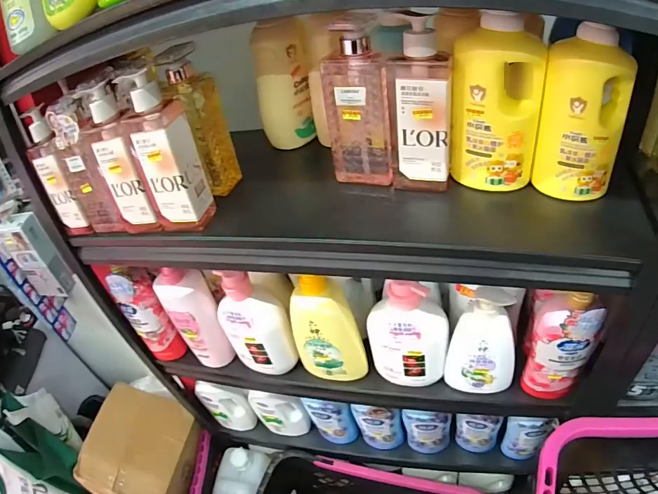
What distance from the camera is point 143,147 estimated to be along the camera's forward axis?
0.475m

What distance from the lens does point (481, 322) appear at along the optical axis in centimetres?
55.1

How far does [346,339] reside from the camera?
0.665 meters

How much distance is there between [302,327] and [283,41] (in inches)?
16.42

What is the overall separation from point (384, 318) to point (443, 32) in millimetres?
393

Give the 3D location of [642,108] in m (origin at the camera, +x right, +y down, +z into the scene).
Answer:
(0.449, -0.228, 0.503)

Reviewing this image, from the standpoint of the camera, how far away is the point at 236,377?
86.7 centimetres

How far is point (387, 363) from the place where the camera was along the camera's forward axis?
658 millimetres

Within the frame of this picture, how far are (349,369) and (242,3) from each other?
564 mm

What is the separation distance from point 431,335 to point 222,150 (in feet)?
1.298

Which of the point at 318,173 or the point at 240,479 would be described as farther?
the point at 240,479

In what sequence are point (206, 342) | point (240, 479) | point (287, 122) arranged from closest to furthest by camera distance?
1. point (287, 122)
2. point (206, 342)
3. point (240, 479)

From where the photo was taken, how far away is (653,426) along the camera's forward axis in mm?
444

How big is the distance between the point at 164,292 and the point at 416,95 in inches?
19.52

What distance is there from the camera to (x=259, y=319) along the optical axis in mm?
677

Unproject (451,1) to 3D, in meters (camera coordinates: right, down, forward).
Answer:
(0.083, -0.199, 0.297)

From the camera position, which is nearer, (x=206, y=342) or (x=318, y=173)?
(x=318, y=173)

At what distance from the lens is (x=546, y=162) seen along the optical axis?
46.2 cm

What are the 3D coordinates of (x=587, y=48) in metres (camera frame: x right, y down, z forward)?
(0.250, -0.218, 0.358)

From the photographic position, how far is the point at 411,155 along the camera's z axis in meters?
0.499

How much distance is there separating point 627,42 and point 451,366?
0.543 m

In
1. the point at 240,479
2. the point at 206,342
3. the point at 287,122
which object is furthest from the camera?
the point at 240,479
